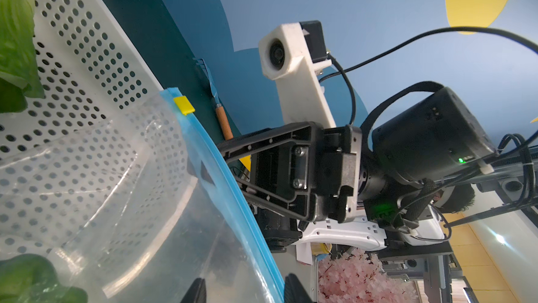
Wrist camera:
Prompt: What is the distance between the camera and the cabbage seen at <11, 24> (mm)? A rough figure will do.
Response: The z-distance from the camera to the cabbage seen at <11, 24> is 156 mm.

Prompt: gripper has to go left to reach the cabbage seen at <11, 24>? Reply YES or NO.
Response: YES.

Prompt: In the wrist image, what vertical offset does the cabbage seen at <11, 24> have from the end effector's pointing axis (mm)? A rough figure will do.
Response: In the gripper's frame, the cabbage seen at <11, 24>'s up/down displacement from the approach line is 107 mm up.

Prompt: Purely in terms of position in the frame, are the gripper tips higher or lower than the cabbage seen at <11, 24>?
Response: The gripper tips are lower in the frame.

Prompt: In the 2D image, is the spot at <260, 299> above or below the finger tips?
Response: In the 2D image, the spot at <260, 299> is below the finger tips.

